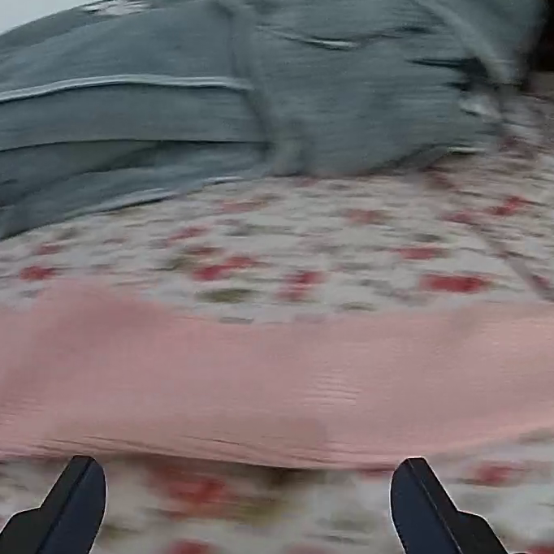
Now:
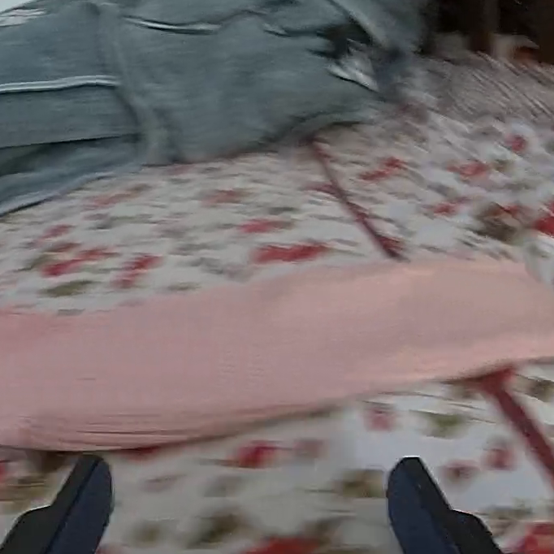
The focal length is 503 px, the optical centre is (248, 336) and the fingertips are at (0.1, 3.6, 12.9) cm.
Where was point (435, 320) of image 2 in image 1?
out of view
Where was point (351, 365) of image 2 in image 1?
[550, 396]
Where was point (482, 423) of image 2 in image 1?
out of view
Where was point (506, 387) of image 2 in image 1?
out of view
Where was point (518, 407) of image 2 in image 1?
out of view
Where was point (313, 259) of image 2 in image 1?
[478, 291]
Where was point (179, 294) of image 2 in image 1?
[357, 314]
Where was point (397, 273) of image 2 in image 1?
out of view
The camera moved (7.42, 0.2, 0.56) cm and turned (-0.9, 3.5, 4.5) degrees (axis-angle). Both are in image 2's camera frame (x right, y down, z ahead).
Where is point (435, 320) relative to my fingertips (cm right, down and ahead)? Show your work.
Same point in image 1: out of view, so can't triangulate
Depth ≈ 18.6 cm
Right of the camera ≈ 7.3 cm
Down from the camera ≈ -0.6 cm
Offset = (right, down, depth) − fingertips = (7.3, -0.6, 18.6) − (0.1, 3.6, 12.9) = (7.2, -4.2, 5.7) cm
Between the fingers? no
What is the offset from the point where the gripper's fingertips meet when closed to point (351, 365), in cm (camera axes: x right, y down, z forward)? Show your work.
Same point in image 1: (550, 396)
Lens distortion: too large to triangulate
Depth ≈ 17.5 cm
Right of the camera = (x − centre x) × depth / focal length = (351 − 248) × 17.5 / 503 = 3.6 cm
Down from the camera = (y − centre y) × depth / focal length = (365 − 336) × 17.5 / 503 = 1.0 cm
Offset = (right, down, depth) − fingertips = (3.6, 1.0, 17.5) − (0.1, 3.6, 12.9) = (3.5, -2.6, 4.6) cm
Between the fingers? no
